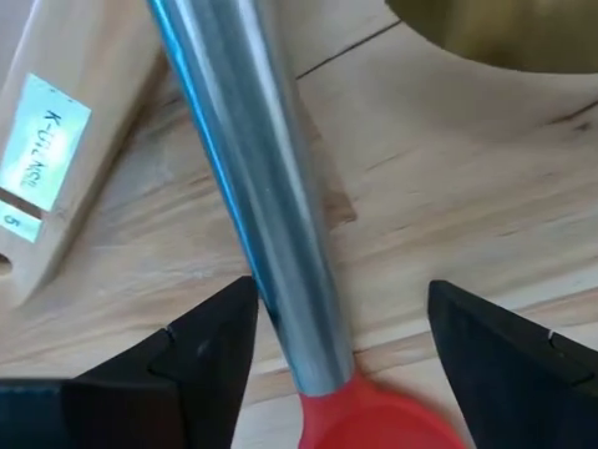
Find the distance between the wooden handle at (40,162) and the camera.
8.4 cm

what is distance of the steel handle at (275,213) to the camera
8.0 cm

need distance the steel handle at (275,213) to the point at (90,255)
5.5 cm

From the camera's point of view, is the point at (410,225) or the point at (44,291) farther away?
the point at (44,291)

I need to know which is nearer the camera, the point at (366,419) or the point at (137,116).
the point at (137,116)

